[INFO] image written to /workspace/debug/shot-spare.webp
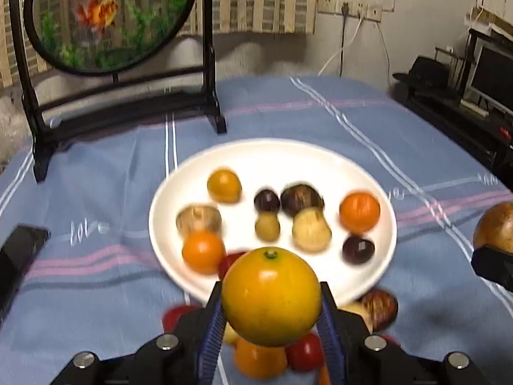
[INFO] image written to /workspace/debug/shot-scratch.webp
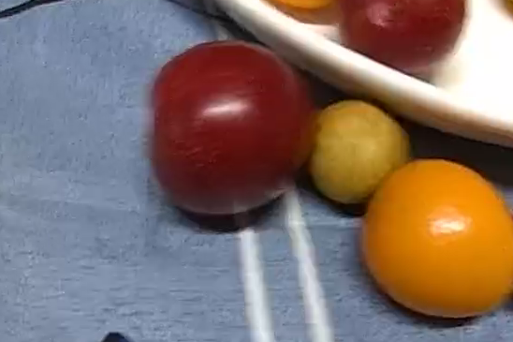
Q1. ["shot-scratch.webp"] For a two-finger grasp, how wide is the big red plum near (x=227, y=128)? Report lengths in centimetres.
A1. 3.6 centimetres

